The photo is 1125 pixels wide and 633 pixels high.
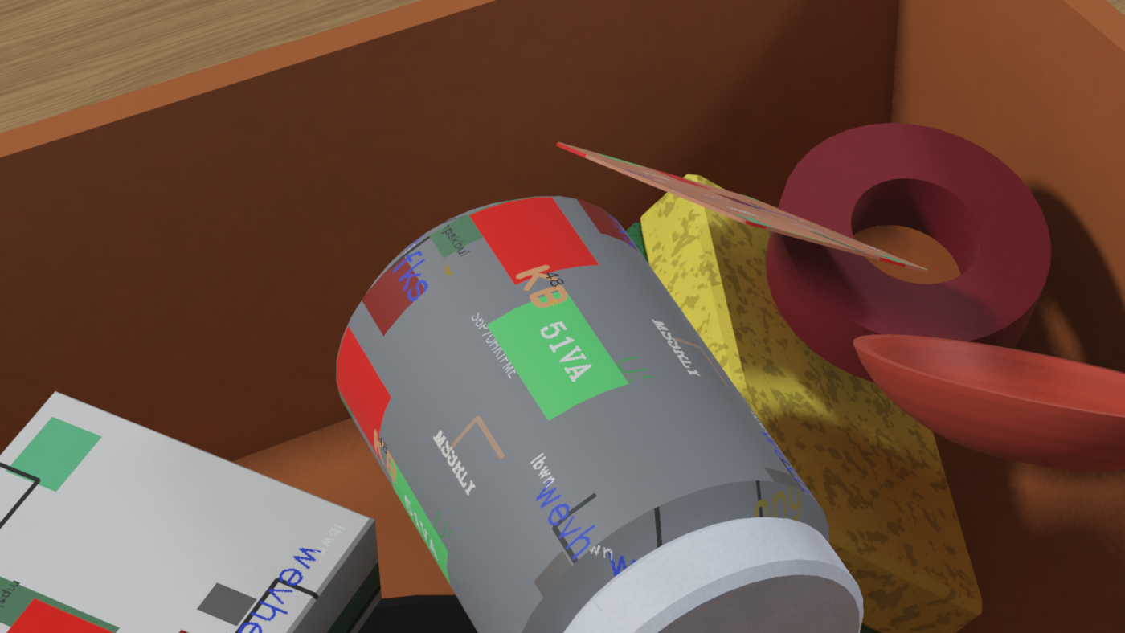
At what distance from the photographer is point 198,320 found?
0.725 metres

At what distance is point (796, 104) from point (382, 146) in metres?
0.125

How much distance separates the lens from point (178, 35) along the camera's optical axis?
92.91 inches

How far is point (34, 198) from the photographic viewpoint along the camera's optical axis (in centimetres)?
67.8

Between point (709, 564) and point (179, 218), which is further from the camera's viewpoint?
point (179, 218)

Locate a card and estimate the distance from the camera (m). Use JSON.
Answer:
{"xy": [742, 208], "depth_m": 0.651}

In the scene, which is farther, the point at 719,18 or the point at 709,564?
the point at 719,18

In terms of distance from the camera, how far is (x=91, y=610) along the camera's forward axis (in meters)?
0.580

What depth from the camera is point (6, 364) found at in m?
0.703

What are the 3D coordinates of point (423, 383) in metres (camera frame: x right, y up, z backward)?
(-0.028, -0.013, -0.575)

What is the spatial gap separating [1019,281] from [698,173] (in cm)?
11.3

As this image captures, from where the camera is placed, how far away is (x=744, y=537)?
53.9 centimetres

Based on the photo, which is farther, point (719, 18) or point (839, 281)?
point (719, 18)

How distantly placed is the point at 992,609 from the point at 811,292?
0.093 m

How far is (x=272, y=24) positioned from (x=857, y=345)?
176.8cm

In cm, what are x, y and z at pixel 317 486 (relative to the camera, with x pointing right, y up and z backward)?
(-6.3, -4.4, -75.1)

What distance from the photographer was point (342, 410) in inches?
30.21

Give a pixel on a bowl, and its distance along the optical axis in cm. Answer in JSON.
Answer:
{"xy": [1000, 412], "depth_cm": 61.0}

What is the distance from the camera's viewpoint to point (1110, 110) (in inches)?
27.67
